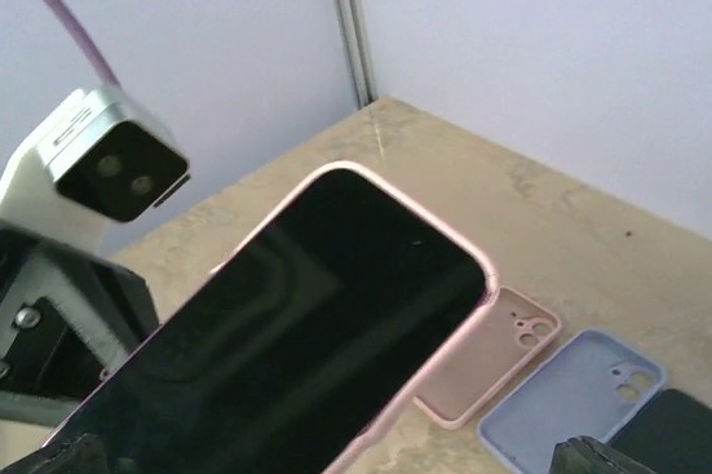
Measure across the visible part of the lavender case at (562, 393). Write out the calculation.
Actual span ~ 7.8 cm
Endpoints: (538, 367), (606, 441)
Span in the image = sqrt((606 - 538)**2 + (441 - 367)**2) = 100 px
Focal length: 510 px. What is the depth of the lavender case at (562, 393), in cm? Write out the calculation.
Depth = focal length * actual span / span in the image = 510 * 7.8 / 100 = 39.8 cm
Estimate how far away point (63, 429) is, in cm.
15.7
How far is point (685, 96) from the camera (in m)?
0.433
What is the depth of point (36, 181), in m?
0.194
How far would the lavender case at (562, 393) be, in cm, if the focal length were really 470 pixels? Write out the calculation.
Depth = focal length * actual span / span in the image = 470 * 7.8 / 100 = 36.7 cm
